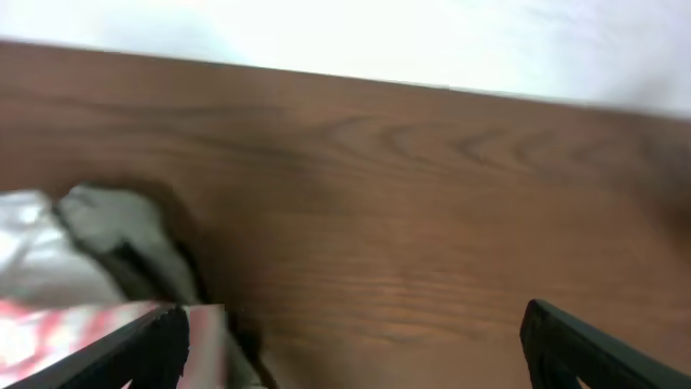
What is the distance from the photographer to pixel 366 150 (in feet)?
1.495

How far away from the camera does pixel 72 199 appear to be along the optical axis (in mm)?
281

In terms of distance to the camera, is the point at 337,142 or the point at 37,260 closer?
the point at 37,260

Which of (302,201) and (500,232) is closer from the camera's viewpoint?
(302,201)

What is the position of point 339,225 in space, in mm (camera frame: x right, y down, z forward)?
(-10, 35, 406)

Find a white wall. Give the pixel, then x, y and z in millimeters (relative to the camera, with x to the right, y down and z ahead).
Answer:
(433,39), at (110, -200, 448)

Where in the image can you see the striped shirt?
(65, 331)

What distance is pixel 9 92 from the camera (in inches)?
15.36

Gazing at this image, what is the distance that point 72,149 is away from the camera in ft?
1.238

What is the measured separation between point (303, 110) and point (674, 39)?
20.02 inches

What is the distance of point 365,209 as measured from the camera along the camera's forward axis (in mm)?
420

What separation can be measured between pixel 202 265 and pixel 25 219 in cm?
14.4

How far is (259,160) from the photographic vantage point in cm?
41.9

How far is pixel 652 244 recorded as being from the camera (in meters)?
0.491

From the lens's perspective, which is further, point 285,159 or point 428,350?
point 285,159

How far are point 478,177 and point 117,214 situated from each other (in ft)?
1.360

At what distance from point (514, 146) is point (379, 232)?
0.258m

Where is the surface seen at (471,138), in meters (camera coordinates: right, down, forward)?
(0.177, -0.081, 0.502)

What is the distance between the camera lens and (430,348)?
0.369 m
